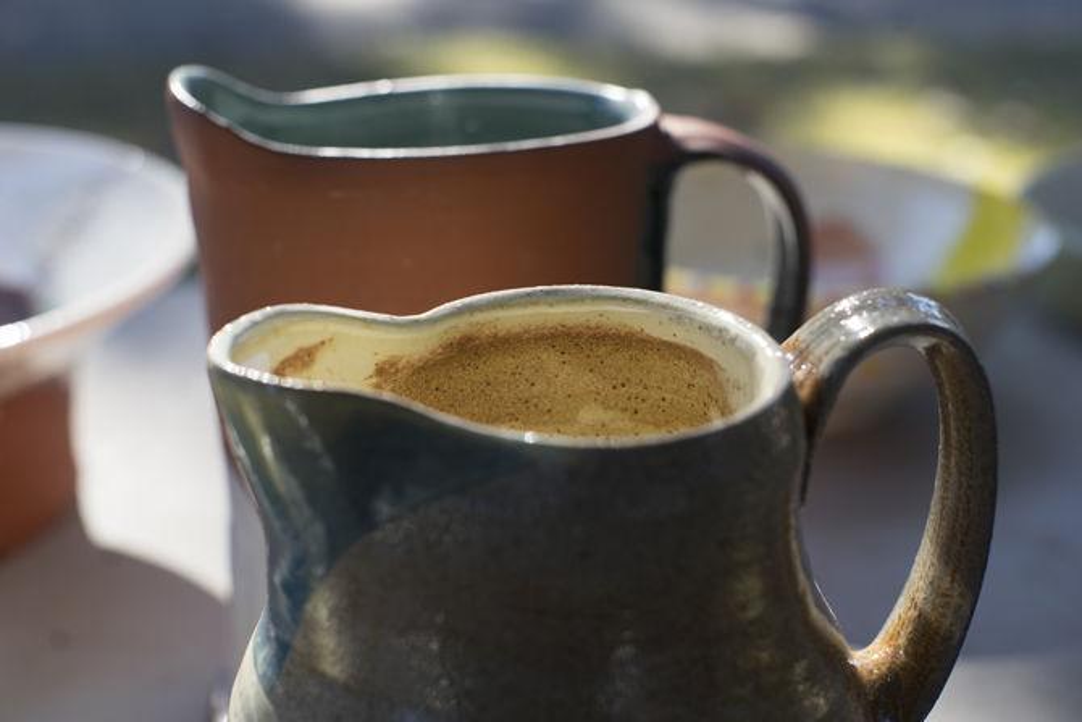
Input: Sanity check: how long is the pouring lip seen at <507, 299> really? Use mm. Roughly is fine.
Output: Tip to tip, the pouring lip seen at <507, 299> measures about 100mm.
Input: i need the depth for the latte in mug seen at <551, 378>
Use mm. Roughly is fine.
Output: The camera's distance to the latte in mug seen at <551, 378> comes out to 427mm.
Input: depth from camera for the pouring lip seen at <507, 299>
Use mm. Roughly is fine.
Output: The estimated depth of the pouring lip seen at <507, 299> from the camera is 413mm.
Input: Longest visible extent of the latte in mug seen at <551, 378>? Use mm. Roughly is fine.
Output: Taking its longest dimension, the latte in mug seen at <551, 378> measures about 83mm.
